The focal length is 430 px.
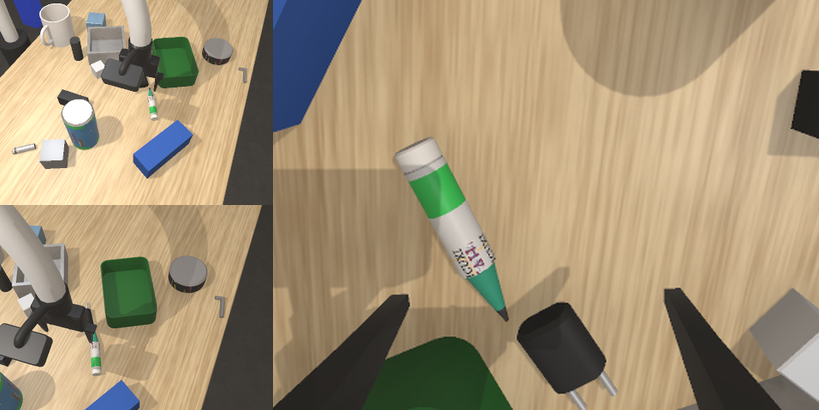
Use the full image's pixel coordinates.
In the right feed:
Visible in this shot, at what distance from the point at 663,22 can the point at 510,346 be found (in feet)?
0.595

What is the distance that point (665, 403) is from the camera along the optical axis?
0.254 meters

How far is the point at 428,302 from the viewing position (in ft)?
0.765

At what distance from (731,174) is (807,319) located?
77 millimetres

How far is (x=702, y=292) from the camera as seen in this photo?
0.747ft

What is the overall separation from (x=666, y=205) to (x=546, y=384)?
0.400 ft

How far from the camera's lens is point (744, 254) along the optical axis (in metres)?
0.219

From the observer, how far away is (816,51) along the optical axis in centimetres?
18.2

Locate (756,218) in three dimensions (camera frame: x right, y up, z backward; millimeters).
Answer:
(105, -6, -212)

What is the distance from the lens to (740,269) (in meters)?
0.222

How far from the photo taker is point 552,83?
0.625ft

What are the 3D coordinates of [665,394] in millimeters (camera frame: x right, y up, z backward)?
(68, -105, -252)

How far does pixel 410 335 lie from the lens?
0.241 meters

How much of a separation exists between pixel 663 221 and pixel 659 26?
0.093 meters

